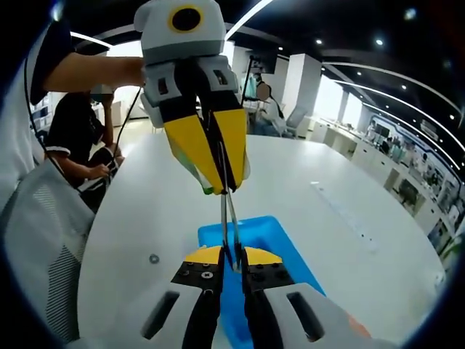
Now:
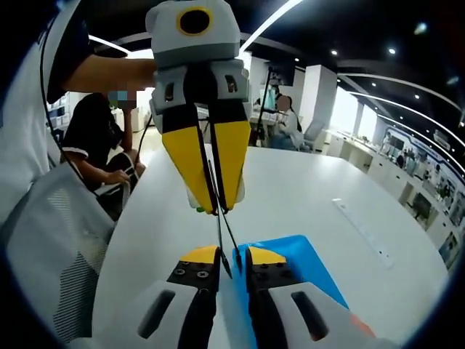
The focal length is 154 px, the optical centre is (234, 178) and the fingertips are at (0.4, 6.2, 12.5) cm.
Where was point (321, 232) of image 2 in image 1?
[297, 214]
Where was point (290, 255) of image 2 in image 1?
[259, 237]
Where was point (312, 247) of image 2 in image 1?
[281, 228]
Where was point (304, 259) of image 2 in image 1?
[273, 242]
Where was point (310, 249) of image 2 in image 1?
[280, 230]
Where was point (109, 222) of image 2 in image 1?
[90, 216]
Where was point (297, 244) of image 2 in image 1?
[267, 226]
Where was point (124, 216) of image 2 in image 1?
[103, 206]
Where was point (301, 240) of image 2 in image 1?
[271, 221]
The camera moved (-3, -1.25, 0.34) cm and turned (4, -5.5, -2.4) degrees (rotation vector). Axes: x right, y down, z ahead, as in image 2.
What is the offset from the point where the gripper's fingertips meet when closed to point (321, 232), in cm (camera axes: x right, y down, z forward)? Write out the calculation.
Same point in image 1: (297, 214)
Lens distortion: too large to triangulate
Depth ≈ 29.4 cm
Right of the camera ≈ 19.9 cm
Down from the camera ≈ 12.3 cm
Offset = (right, down, depth) − fingertips = (19.9, 12.3, 29.4) − (0.4, 6.2, 12.5) = (19.5, 6.1, 16.9) cm
Between the fingers? no
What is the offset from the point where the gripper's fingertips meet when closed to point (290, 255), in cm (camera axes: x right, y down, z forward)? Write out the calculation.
Same point in image 1: (259, 237)
Lens distortion: too large to triangulate
Depth ≈ 22.7 cm
Right of the camera ≈ 9.6 cm
Down from the camera ≈ 13.2 cm
Offset = (right, down, depth) − fingertips = (9.6, 13.2, 22.7) − (0.4, 6.2, 12.5) = (9.2, 7.0, 10.2) cm
Between the fingers? no
